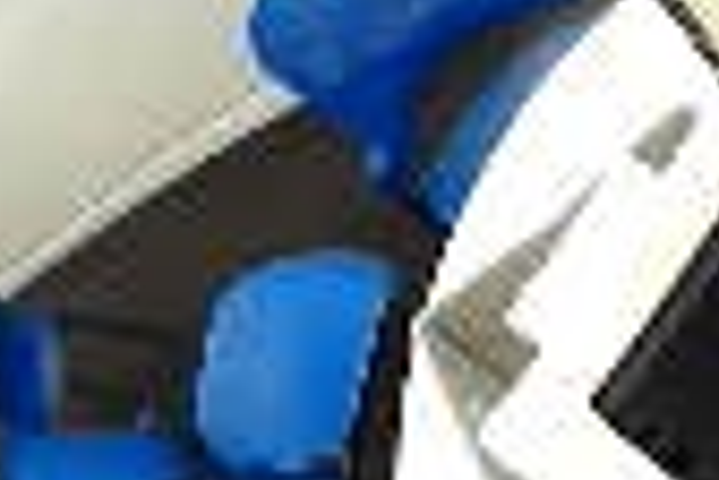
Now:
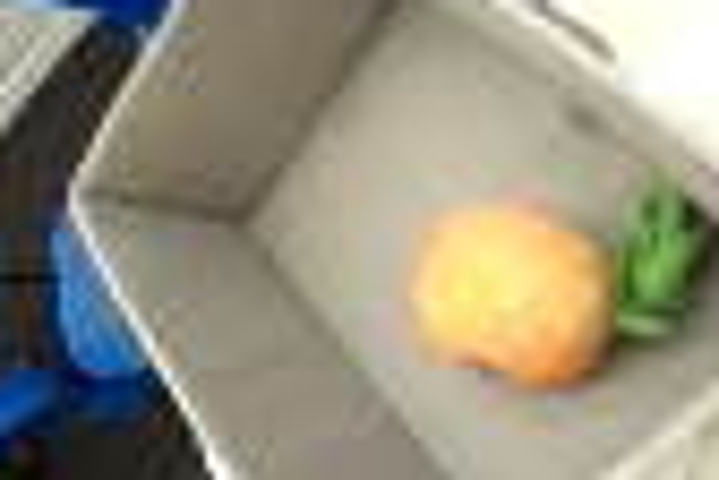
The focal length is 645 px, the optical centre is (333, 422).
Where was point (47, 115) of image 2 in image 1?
[225, 181]
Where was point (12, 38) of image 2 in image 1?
[215, 100]
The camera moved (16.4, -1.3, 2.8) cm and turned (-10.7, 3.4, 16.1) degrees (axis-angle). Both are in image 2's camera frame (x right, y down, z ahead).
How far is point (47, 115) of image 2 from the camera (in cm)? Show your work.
Same point in image 1: (225, 181)
Lens distortion: too large to triangulate
Depth ≈ 219.8 cm
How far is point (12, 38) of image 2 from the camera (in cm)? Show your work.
Same point in image 1: (215, 100)
Lens distortion: too large to triangulate
Depth ≈ 195.4 cm
